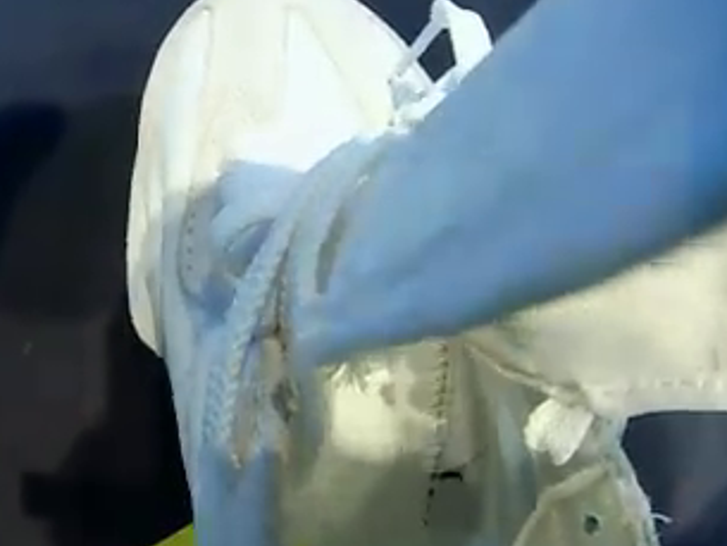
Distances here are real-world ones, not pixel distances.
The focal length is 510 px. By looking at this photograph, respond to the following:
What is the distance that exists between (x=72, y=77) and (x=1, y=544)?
0.19m

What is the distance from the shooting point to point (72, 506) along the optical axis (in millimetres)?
140

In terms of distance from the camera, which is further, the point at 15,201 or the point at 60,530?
the point at 15,201

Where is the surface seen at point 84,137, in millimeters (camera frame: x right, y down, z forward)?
(-103, -55, 167)

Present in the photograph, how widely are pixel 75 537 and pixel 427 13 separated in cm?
25.9

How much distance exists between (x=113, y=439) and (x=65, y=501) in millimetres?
31

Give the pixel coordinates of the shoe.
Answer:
(280, 177)

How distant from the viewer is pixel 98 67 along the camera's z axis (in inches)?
6.85

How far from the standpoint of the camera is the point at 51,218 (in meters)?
0.16

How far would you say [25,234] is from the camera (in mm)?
155

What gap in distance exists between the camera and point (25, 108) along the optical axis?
165 mm

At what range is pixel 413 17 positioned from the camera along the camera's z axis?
8.10 inches

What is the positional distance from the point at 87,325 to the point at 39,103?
0.10 meters

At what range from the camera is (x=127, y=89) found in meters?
0.17

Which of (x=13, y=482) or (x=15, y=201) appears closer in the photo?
(x=13, y=482)

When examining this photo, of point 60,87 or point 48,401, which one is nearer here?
point 48,401

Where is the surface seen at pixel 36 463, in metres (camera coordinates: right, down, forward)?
(-0.112, 0.067, 0.140)

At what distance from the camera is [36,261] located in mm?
154
